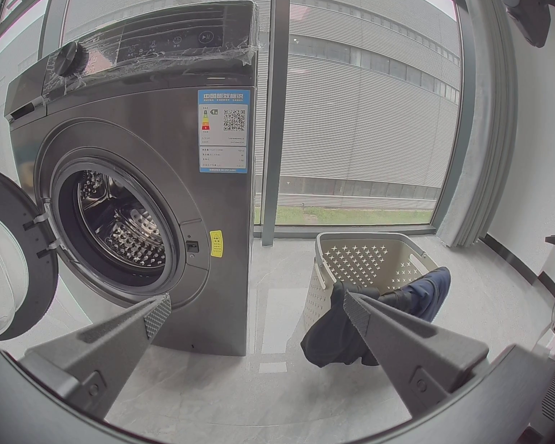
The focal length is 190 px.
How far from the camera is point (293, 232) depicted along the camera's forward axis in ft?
3.87

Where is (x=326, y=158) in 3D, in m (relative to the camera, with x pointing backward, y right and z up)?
(-1.049, 0.290, 0.367)

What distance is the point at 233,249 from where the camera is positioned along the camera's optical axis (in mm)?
307

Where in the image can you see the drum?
[121,225]

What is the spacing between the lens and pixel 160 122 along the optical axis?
0.635 feet

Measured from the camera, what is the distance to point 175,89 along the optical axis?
0.17m

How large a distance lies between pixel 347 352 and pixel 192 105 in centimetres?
60.9

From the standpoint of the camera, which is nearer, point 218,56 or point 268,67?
point 218,56

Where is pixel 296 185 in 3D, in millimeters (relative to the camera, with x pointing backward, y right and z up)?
(-1107, 116, 216)

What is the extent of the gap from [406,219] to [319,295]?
4.201ft

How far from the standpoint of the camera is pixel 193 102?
18.8cm

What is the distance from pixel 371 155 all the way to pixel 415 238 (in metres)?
0.76

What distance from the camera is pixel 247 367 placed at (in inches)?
20.14

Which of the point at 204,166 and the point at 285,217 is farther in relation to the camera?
the point at 285,217

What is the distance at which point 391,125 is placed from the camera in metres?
1.00

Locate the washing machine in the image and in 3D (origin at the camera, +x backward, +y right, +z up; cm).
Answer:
[197,216], at (-27.1, -12.3, 0.8)

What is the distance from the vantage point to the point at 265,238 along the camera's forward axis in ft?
3.53

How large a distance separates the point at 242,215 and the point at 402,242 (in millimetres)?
628

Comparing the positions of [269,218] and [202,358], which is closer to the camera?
[202,358]
